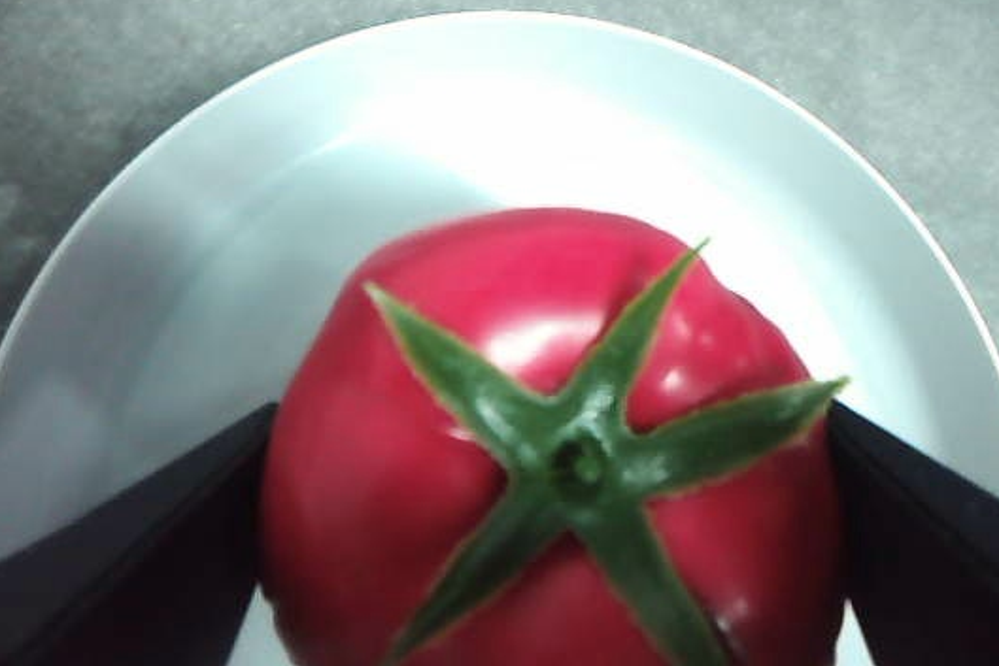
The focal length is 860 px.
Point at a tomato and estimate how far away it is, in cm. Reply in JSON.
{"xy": [546, 451], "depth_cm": 8.6}
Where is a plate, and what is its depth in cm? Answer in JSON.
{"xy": [172, 314], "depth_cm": 15.8}
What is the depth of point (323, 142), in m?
0.173
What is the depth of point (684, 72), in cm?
18.5
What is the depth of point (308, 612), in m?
0.089
